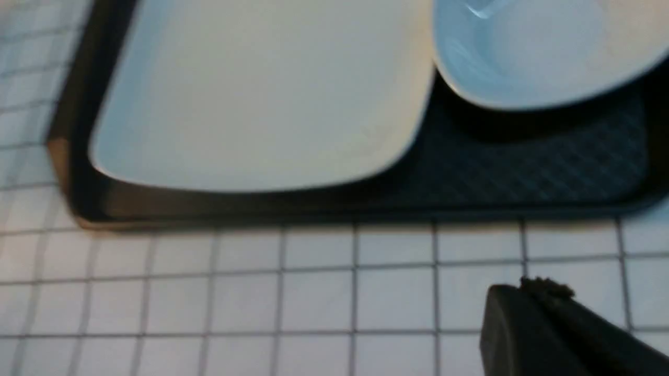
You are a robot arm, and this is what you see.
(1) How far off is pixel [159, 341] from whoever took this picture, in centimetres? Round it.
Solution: 33 centimetres
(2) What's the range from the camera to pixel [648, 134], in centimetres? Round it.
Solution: 27 centimetres
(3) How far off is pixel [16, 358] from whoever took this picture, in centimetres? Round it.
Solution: 36 centimetres
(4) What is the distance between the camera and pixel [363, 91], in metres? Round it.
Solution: 0.34 metres
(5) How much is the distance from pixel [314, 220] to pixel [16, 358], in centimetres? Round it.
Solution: 25 centimetres
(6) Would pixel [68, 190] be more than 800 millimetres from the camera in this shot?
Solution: nope
